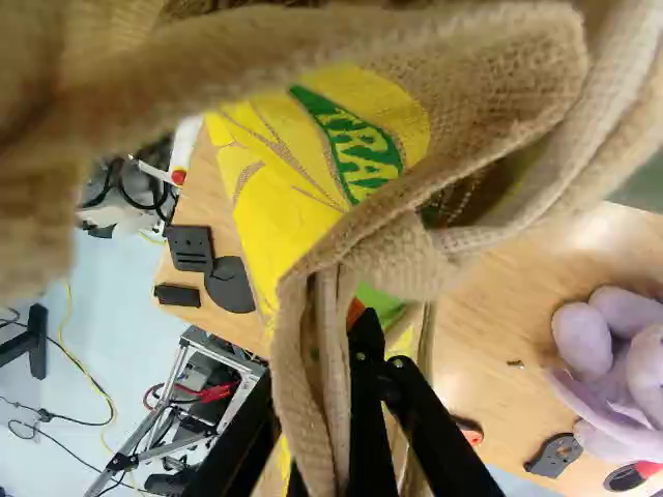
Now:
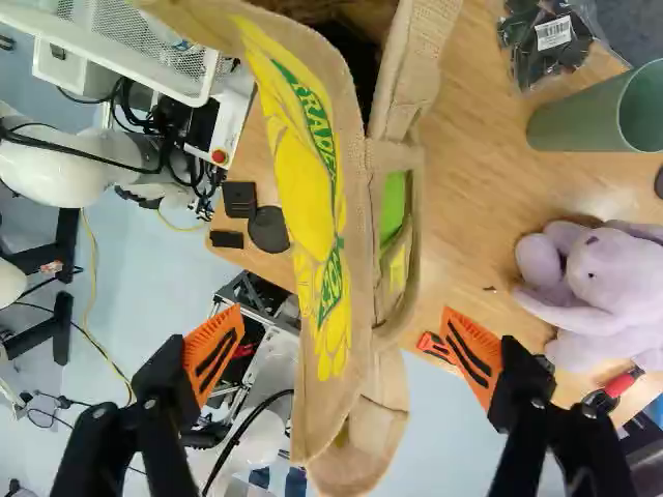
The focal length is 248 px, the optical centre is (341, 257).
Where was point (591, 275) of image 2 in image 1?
[661, 388]
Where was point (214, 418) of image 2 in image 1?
[189, 461]
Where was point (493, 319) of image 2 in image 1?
[517, 398]
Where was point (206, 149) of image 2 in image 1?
[165, 168]
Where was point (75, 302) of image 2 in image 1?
[49, 317]
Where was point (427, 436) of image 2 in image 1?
hidden
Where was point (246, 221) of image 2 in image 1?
[200, 274]
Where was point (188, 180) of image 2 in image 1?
[148, 201]
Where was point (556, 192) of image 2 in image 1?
[612, 250]
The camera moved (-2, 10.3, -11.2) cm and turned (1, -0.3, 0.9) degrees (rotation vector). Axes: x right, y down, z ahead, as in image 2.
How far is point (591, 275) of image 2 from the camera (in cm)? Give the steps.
In image 1: (661, 388)
Lens distortion: too large to triangulate
Estimated depth ≈ 33.4 cm
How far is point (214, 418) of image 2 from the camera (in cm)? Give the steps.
In image 1: (189, 461)
Lens distortion: small
Without the rotation = (189, 461) rotated by (-1, 0.3, -0.9) degrees = (192, 470)
Disparity in y = 470 - 418 = 52 px
Pixels from centre = 470 - 257 = 213 px
Depth = (focal length × move down - pixels from centre × move ahead) / disparity = (248 × 10.3 - 213 × (-11.2)) / 52 = (2554.4 - (-2385.6)) / 52 = 4940 / 52 = 95.0 cm
